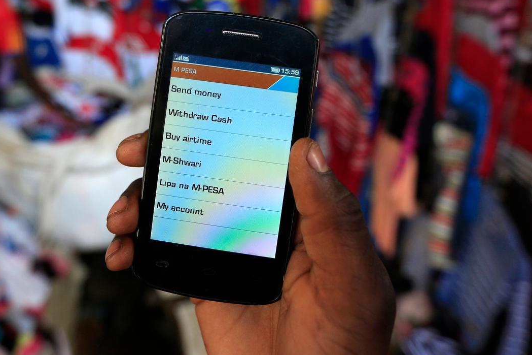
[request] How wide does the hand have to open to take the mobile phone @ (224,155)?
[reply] ~5.5 cm.
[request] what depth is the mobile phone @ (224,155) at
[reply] ~20.3 cm.
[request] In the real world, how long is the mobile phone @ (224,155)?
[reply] ~11.3 cm.
